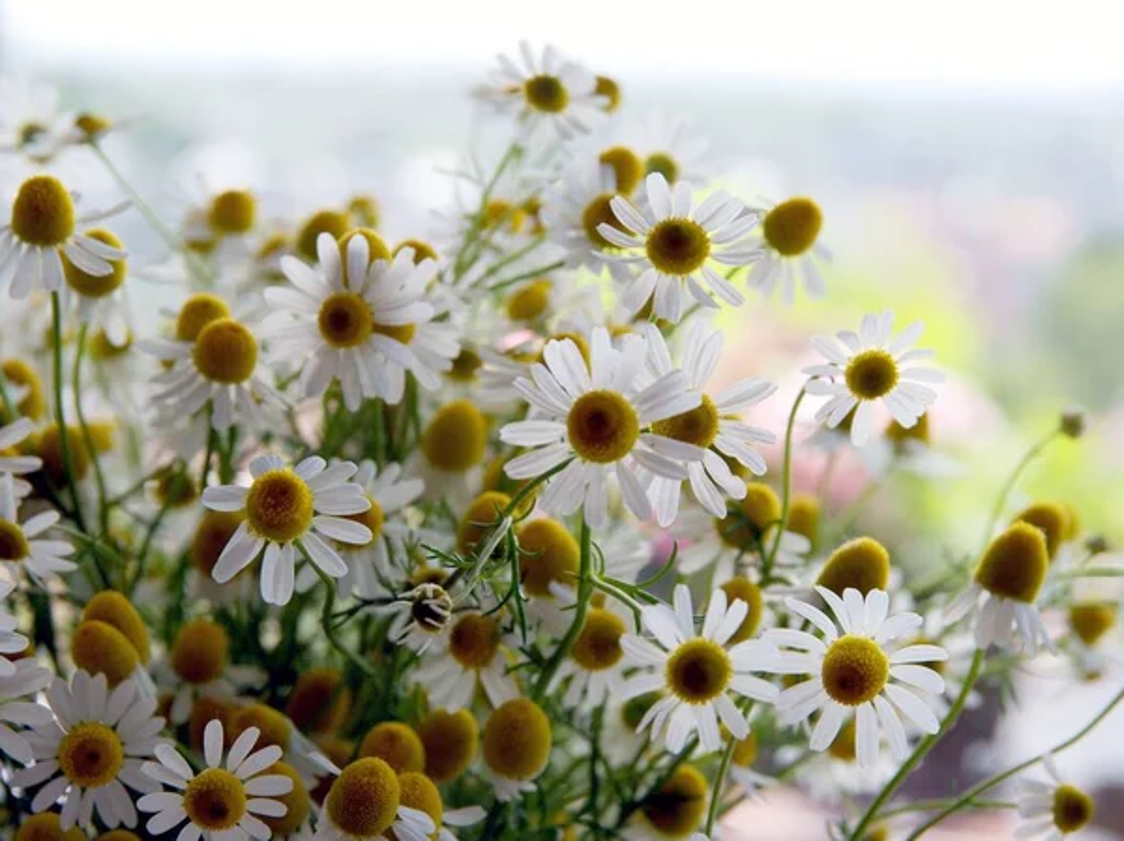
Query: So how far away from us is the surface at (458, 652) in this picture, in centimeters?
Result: 25.6
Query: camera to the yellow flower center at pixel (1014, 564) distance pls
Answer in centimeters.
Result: 25.3
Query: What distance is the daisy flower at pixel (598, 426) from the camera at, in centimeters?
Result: 22.9
